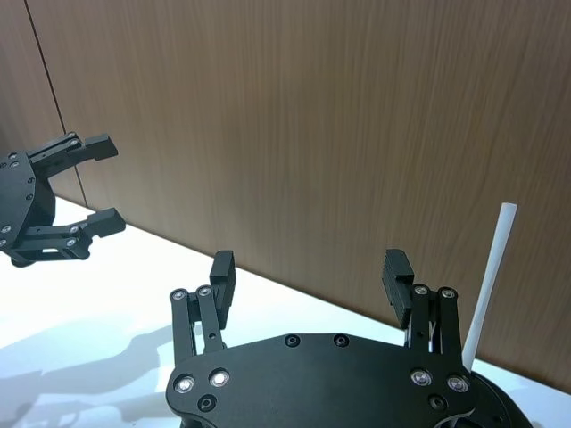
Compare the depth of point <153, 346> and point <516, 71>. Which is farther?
point <153, 346>
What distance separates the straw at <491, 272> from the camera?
19.7 cm
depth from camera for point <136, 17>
41.1 cm
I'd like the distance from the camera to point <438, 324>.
14.2 cm
